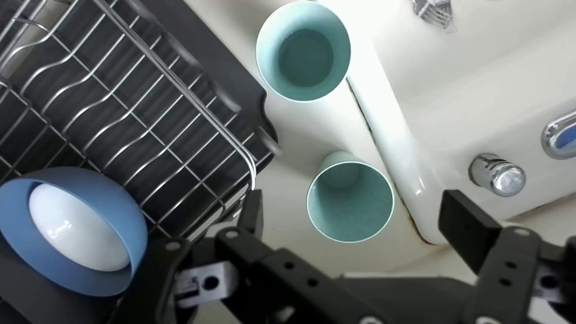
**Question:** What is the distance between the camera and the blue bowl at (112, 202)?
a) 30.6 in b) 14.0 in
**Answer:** b) 14.0 in

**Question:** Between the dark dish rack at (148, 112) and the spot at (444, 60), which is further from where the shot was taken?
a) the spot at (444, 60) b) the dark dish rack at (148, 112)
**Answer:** a) the spot at (444, 60)

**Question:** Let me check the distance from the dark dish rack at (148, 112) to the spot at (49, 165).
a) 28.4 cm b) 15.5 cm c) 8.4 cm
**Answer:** b) 15.5 cm

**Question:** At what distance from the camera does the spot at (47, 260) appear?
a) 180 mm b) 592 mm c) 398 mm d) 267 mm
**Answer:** c) 398 mm

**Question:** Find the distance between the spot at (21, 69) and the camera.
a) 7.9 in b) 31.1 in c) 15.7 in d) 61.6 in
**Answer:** c) 15.7 in

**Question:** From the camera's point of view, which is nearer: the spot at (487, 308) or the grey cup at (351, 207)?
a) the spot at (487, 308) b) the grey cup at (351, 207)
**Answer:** a) the spot at (487, 308)

